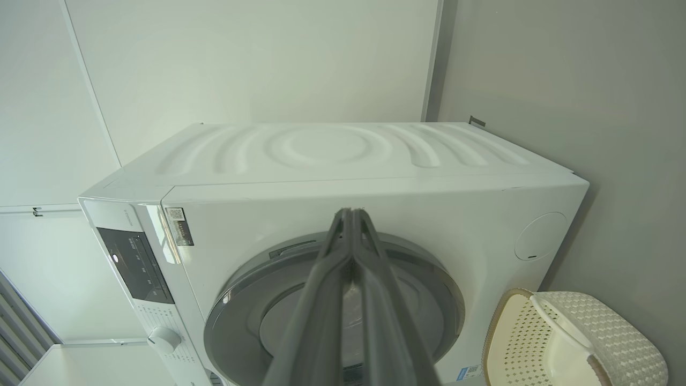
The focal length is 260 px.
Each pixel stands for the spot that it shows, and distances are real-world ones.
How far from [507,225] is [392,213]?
18.4cm

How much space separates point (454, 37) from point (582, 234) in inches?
22.71

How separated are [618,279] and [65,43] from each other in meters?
1.33

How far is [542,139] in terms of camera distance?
0.47 meters

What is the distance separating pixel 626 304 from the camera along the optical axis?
1.134ft

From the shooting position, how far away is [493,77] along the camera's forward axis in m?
0.58

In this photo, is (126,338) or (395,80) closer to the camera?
(395,80)

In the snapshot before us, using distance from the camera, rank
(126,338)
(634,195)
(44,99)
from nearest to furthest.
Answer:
1. (634,195)
2. (44,99)
3. (126,338)

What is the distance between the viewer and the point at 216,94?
813mm

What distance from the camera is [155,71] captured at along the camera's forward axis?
2.509ft

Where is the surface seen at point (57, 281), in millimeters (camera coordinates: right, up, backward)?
(-1113, -359, -998)

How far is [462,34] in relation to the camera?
679 millimetres

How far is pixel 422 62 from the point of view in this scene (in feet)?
2.84

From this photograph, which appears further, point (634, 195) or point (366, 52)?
point (366, 52)

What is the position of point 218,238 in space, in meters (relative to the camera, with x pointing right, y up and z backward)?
(-0.159, -0.063, -0.348)

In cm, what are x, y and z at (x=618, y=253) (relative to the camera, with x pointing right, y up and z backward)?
(39.4, -8.9, -35.6)

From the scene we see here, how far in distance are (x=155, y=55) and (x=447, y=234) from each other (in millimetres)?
896

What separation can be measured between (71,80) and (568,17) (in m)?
1.20

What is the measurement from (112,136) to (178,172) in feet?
2.15

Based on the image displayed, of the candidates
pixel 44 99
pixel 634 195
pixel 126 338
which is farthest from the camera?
pixel 126 338

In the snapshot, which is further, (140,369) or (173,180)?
(140,369)

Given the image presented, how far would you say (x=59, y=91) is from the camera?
748mm

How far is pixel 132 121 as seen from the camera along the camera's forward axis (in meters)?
0.81
